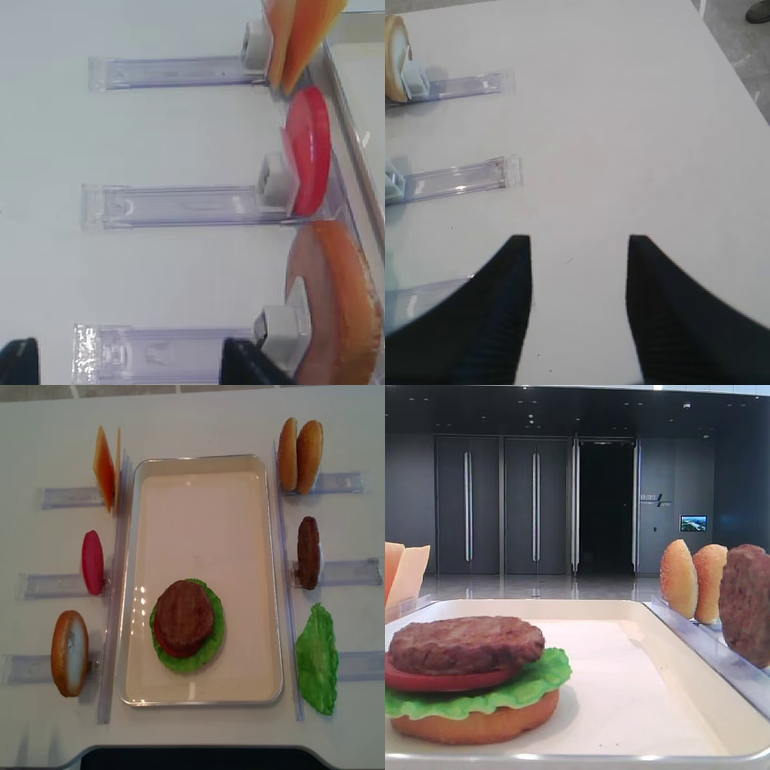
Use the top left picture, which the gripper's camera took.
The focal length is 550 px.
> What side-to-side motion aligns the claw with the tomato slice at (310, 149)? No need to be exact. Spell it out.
eleven centimetres to the right
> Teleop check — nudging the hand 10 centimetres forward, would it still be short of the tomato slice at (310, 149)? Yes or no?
yes
